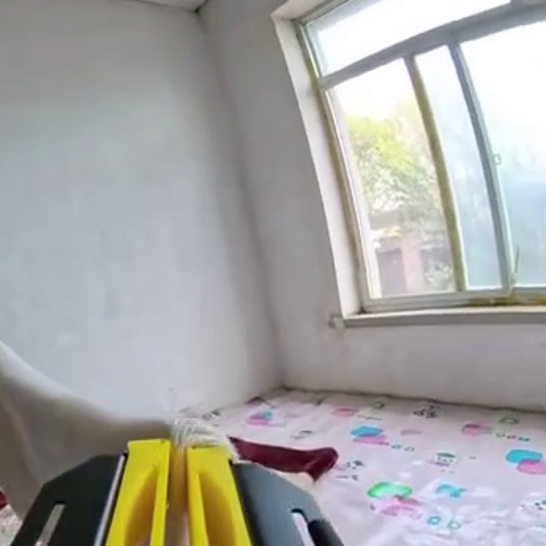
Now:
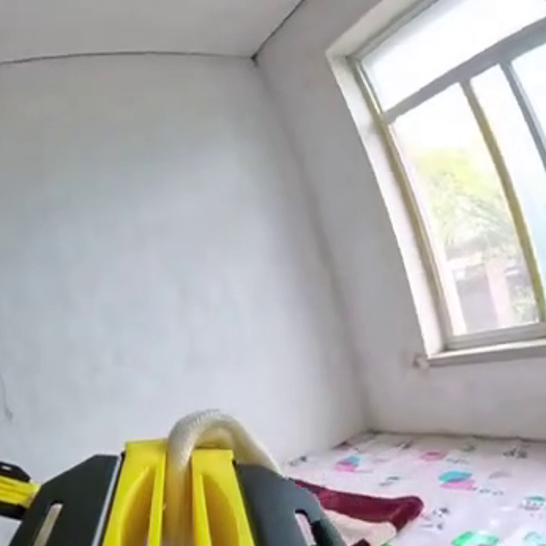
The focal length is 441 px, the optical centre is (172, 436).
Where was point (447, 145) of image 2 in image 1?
[376, 118]
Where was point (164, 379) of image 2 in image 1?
[81, 327]
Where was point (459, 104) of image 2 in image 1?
[401, 79]
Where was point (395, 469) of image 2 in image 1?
[308, 423]
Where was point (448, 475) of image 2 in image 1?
[361, 430]
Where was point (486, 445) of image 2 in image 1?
[396, 404]
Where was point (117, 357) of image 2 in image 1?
[33, 303]
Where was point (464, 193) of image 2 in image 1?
[388, 166]
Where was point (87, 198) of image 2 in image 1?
[12, 138]
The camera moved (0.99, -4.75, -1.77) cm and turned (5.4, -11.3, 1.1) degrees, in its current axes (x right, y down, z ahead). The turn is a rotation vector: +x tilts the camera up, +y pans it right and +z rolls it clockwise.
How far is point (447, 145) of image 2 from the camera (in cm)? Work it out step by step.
In image 1: (376, 118)
Lens distortion: too large to triangulate
Depth by eye ≈ 221.4 cm
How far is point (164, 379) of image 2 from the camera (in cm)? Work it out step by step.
In image 1: (81, 327)
Lens distortion: small
Corrected for the turn = (81, 327) rotated by (-5.4, 11.3, -1.1) degrees = (169, 373)
Shift in y = 373 - 379 = -6 px, too small to triangulate
Depth by eye ≈ 277.1 cm
